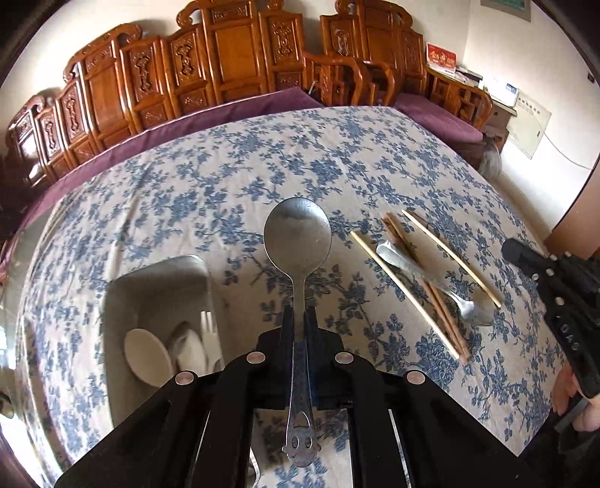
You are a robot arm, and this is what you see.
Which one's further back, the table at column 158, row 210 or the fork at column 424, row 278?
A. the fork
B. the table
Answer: B
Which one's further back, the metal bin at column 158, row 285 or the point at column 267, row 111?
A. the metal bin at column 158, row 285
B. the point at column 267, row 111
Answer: B
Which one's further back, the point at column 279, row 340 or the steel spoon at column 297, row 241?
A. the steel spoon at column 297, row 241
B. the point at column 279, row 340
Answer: A
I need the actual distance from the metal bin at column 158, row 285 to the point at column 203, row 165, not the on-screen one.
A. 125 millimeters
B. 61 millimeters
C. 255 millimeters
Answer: C
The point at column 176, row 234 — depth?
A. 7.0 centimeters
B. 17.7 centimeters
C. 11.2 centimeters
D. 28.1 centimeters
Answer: D
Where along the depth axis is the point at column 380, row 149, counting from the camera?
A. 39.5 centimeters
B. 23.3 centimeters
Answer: A
